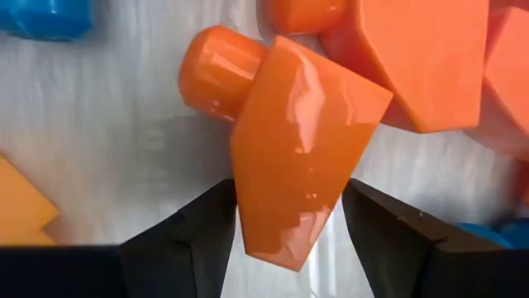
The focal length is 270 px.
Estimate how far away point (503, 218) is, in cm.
12.9
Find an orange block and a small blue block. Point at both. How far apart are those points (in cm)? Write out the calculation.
Orange block: at (311, 114), depth ≈ 7.3 cm
Small blue block: at (43, 20), depth ≈ 6.9 cm
Gap across the image ≈ 7.4 cm
Depth gap = 7.3 - 6.9 = 0.4 cm
Distance = √(gap across the image² + depth gap²) = √(7.4² + 0.4²) = 7.4 cm
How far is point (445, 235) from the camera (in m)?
0.062
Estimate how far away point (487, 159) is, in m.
0.122
